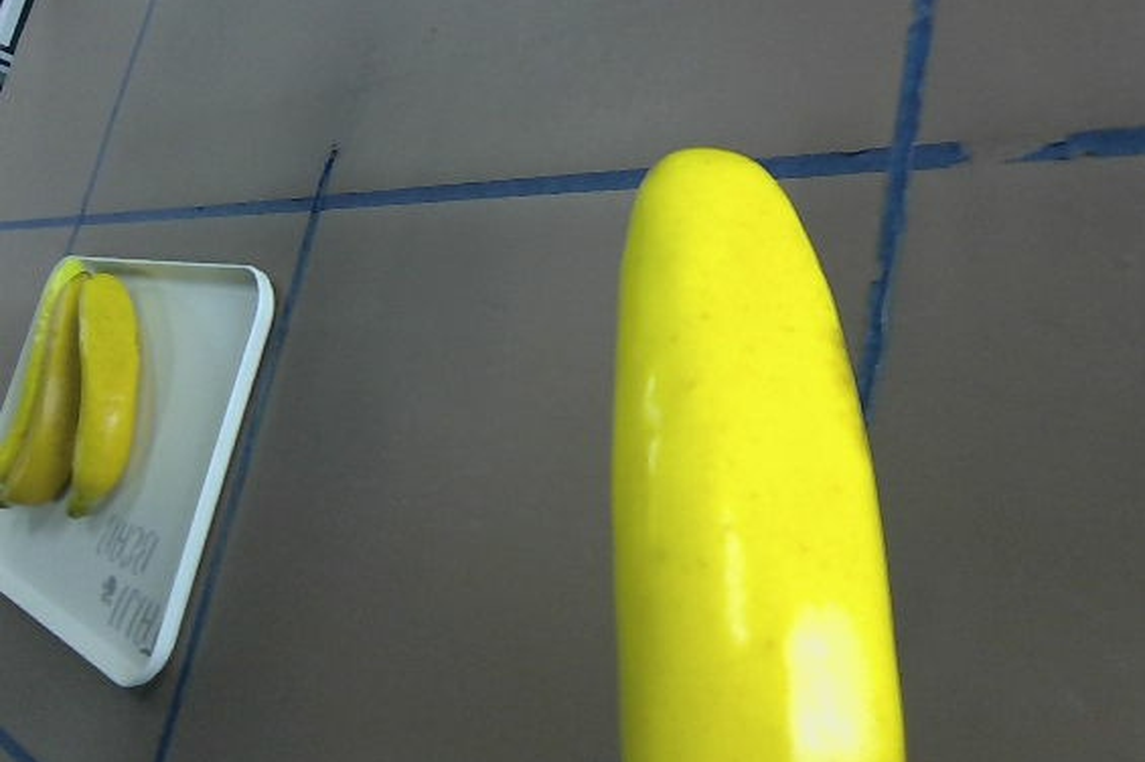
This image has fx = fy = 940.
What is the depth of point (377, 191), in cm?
57.2
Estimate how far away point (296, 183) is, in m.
0.636
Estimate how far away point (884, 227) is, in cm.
35.1
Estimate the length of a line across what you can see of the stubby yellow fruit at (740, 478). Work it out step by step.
True span ≈ 3.7 cm
Endpoints: (615, 484), (872, 472)
Apparent span = sqrt((872 - 615)^2 + (484 - 472)^2) = 257 px
